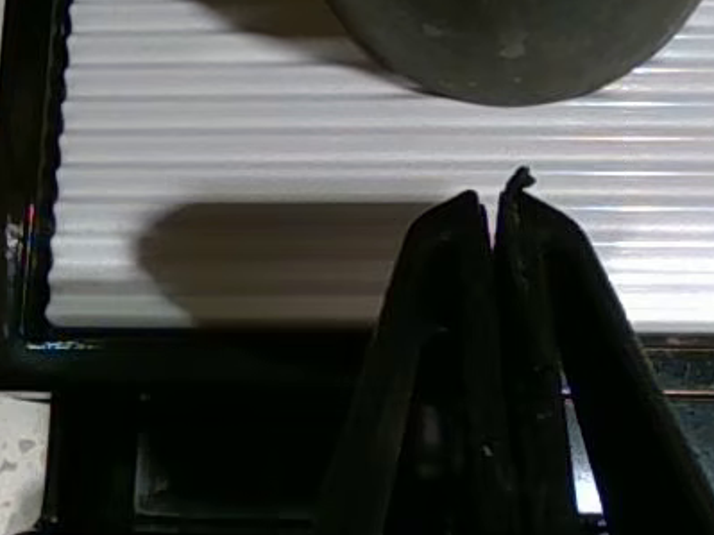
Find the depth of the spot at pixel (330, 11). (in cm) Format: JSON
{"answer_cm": 17.1}
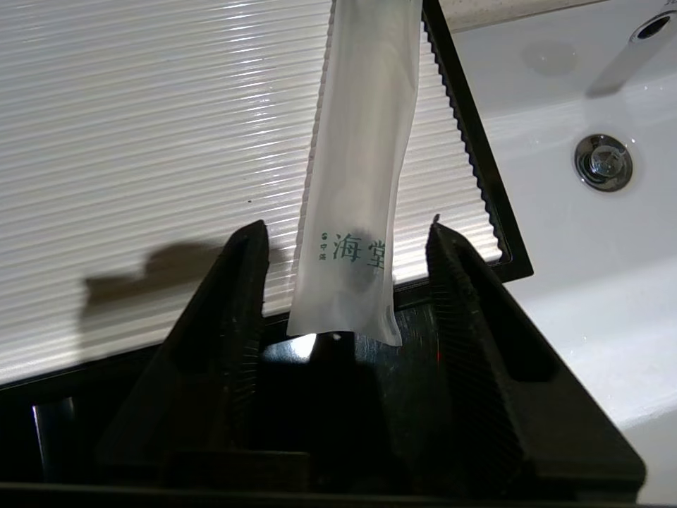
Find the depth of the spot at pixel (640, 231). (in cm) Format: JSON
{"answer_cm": 43.0}
